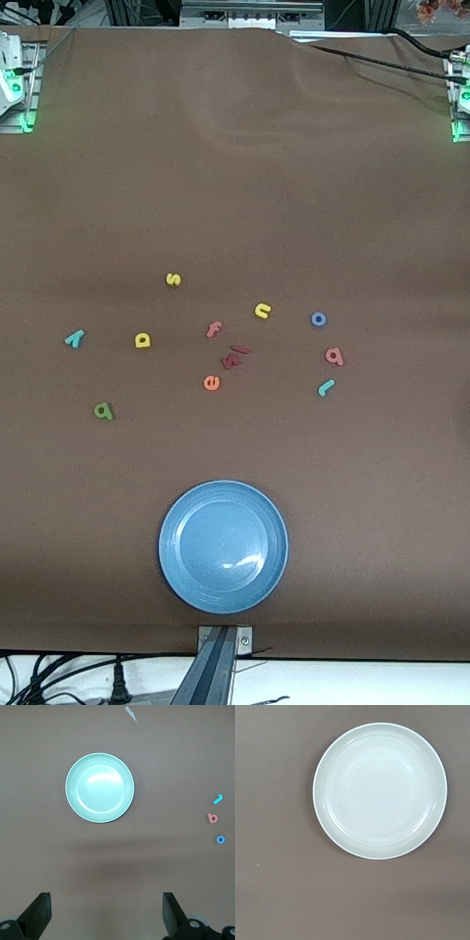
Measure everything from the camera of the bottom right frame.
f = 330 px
(1) is the beige plate located at (379, 790) thinner than 500 mm across
1) No
2) Yes
Solution: 2)
